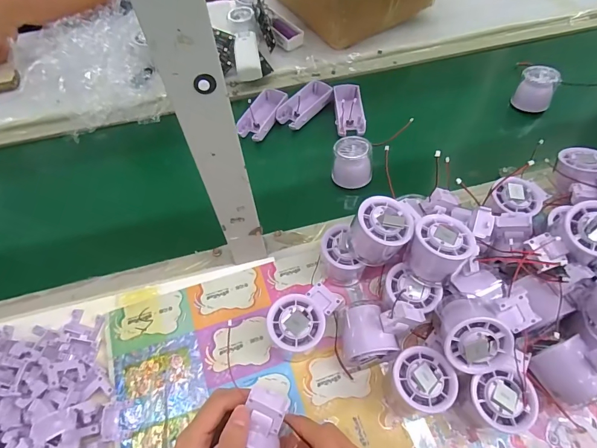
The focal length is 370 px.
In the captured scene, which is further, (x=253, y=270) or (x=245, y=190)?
(x=253, y=270)

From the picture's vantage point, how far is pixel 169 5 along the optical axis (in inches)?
8.34

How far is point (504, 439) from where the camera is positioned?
36.6 centimetres

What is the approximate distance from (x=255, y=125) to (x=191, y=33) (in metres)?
0.403

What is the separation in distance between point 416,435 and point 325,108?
0.493 m

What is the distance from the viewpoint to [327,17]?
667mm

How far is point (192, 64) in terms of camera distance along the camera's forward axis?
0.796 ft

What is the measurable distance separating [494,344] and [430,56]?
59.2cm

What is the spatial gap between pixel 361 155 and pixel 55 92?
540 mm

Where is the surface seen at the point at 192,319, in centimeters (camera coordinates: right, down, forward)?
(-12.2, 11.0, 42.6)

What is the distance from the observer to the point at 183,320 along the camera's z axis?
42.6 centimetres

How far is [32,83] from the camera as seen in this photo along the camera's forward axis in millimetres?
622

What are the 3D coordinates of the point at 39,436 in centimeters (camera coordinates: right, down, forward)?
(-22.8, 18.8, 32.7)

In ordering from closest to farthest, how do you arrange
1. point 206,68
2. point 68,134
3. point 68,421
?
point 206,68
point 68,421
point 68,134

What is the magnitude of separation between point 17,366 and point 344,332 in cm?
33.3

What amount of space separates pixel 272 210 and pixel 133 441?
1.040 feet

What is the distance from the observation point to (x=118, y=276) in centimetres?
47.5

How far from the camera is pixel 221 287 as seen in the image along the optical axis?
0.447 metres

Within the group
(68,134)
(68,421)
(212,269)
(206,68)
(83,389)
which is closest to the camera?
(206,68)

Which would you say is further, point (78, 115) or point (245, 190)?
point (78, 115)

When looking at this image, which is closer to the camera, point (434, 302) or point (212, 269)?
point (434, 302)

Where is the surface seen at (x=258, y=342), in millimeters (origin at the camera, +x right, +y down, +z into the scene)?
(-45, 133, 417)

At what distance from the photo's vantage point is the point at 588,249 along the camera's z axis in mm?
362
